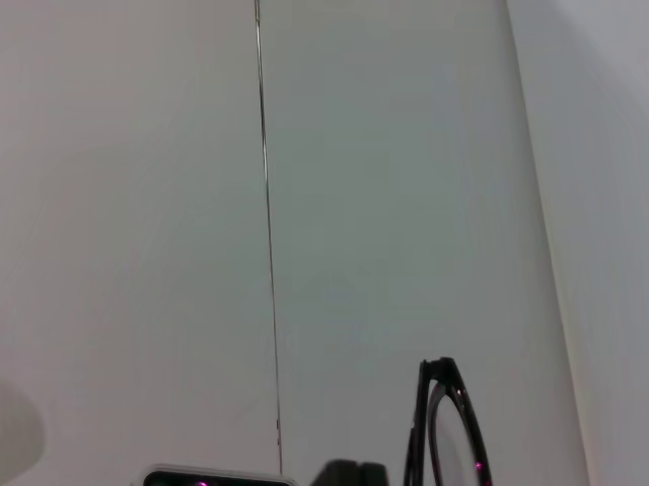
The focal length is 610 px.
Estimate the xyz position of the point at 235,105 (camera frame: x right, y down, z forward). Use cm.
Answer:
(-13.0, -18.9, 83.6)

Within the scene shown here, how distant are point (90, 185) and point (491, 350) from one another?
566 millimetres

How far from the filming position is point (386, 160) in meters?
0.863

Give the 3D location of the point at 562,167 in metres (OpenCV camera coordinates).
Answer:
(0.320, -0.107, 0.856)

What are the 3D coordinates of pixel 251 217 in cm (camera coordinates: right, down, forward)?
(-10.6, -3.7, 81.5)

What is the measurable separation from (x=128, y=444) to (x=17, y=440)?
0.122 meters

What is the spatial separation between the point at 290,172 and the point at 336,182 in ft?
0.211

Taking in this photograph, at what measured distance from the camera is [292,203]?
32.54 inches

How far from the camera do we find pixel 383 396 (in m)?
0.790

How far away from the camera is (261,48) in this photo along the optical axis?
2.870ft

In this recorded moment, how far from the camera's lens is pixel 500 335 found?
32.82 inches

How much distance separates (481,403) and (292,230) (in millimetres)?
337

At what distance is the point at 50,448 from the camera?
2.340ft

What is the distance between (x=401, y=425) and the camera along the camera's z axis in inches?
30.92

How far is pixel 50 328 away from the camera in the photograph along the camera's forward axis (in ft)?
2.435

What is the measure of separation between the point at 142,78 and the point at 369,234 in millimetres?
367

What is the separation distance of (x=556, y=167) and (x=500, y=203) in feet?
0.292

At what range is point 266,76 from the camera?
857 mm
